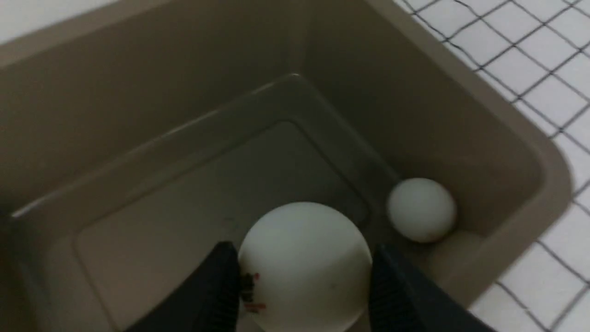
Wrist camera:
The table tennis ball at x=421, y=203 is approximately 0.041 m in width.
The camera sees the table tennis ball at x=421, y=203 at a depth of 0.249 m.
